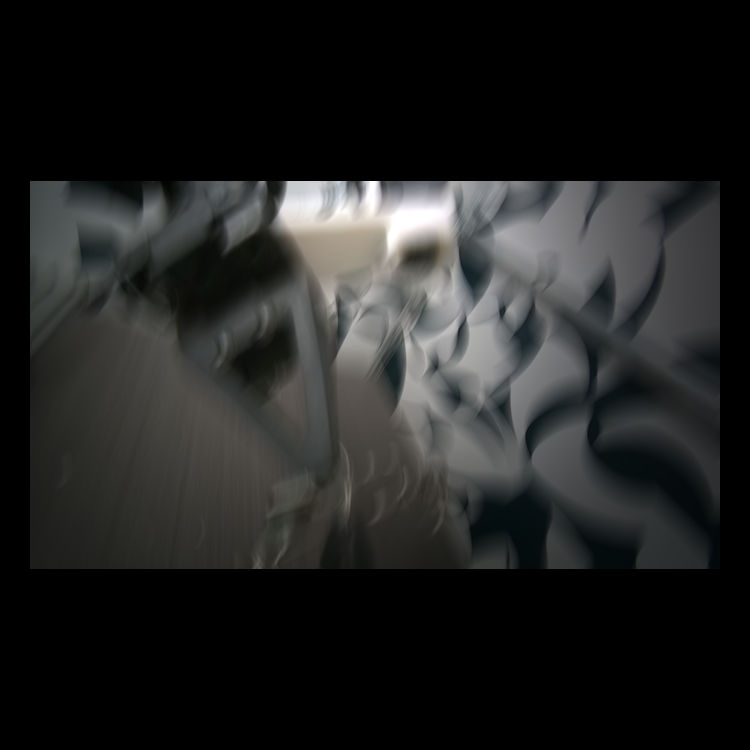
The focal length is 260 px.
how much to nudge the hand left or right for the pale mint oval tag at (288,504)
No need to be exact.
2 cm left
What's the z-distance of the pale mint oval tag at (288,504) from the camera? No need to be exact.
11 cm
